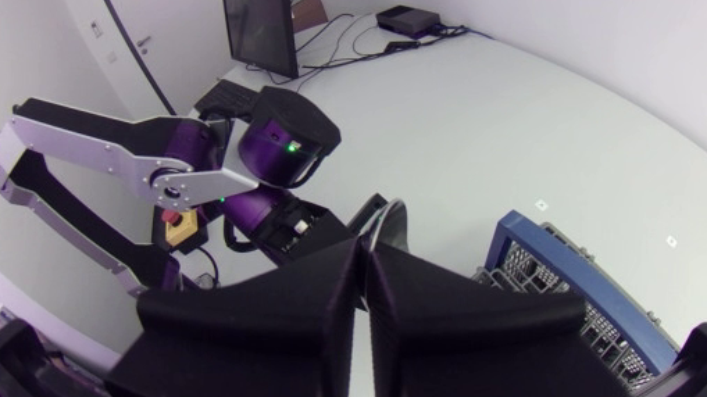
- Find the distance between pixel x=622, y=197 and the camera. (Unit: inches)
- It's roughly 14.1 in from the lens.
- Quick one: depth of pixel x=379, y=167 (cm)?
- About 57.7 cm.
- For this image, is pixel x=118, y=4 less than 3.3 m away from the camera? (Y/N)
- Y
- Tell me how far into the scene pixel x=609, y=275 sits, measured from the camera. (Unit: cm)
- Roughly 30.4 cm from the viewpoint.
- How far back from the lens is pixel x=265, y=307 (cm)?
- I'd estimate 4.5 cm.
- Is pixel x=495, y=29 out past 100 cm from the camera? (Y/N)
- N
